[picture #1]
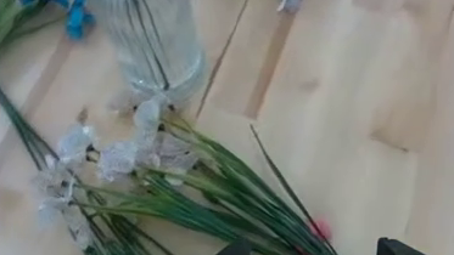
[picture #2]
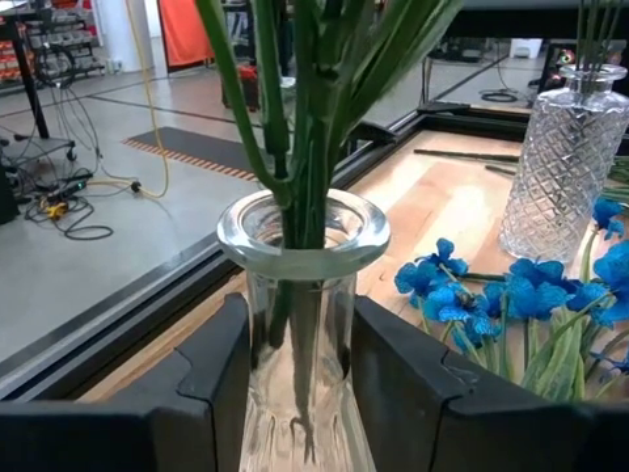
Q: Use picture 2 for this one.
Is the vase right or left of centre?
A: Right.
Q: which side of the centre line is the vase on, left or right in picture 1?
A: Left.
